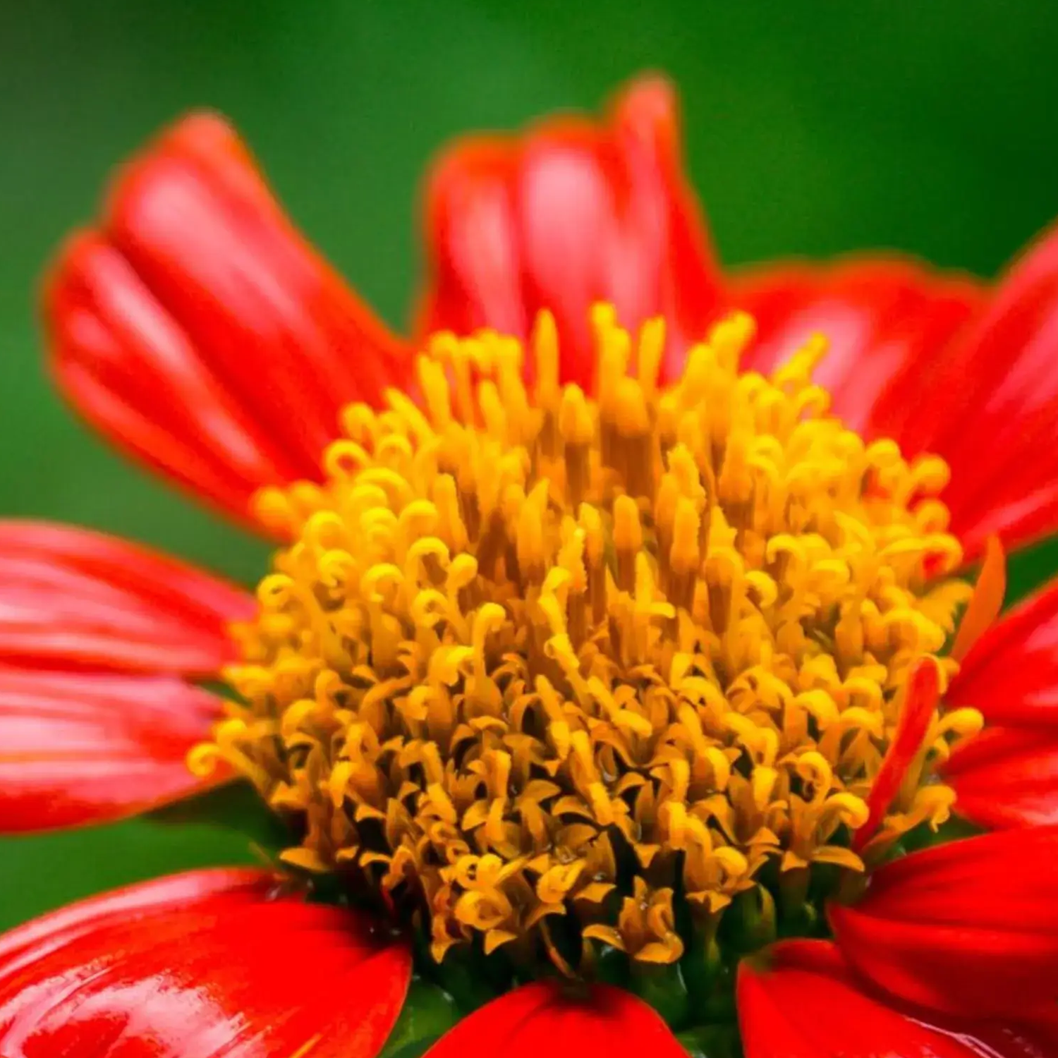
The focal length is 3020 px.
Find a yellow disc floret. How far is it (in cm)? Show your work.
Position in the image: (596, 651)
Edge pixels: (196, 759), (964, 581)
Apparent size = √((964 − 196)² + (759 − 581)²) = 788 px
Actual size ≈ 2.9 cm
Depth = focal length × actual size ÷ apparent size = 3020 × 2.9 ÷ 788 = 11.1 cm
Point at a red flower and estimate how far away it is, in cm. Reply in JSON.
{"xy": [645, 755], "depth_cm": 10.9}
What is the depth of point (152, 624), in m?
0.126
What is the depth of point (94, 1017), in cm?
10.2
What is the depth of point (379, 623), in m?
0.112
